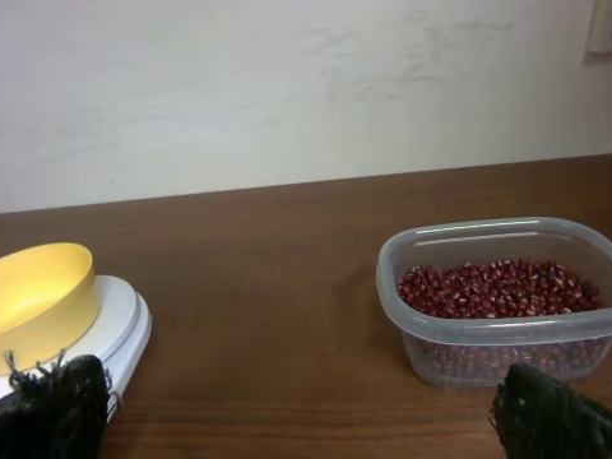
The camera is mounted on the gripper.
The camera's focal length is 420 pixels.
So, is the bowl located at column 21, row 306 currently right of my fingers? Write 1 for yes and 0 for no.
0

In image coordinates, is the end effector's position right of the scale located at column 114, row 339? Write 1 for yes and 0 for no.
1

